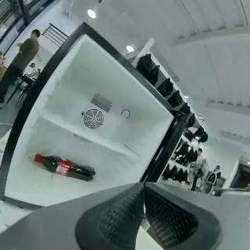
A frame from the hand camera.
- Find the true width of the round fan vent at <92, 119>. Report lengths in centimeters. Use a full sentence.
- The real-world width of the round fan vent at <92, 119> is close to 8.0 cm.
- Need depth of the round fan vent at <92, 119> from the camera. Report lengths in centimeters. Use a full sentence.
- From the lens, the round fan vent at <92, 119> is about 44.2 cm away.
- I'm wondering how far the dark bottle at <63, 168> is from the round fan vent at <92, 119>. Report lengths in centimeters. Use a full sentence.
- The distance separating the round fan vent at <92, 119> and the dark bottle at <63, 168> is roughly 21.1 cm.
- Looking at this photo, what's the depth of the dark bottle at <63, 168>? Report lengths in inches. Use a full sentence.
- The dark bottle at <63, 168> lies at roughly 14.5 in from the camera.
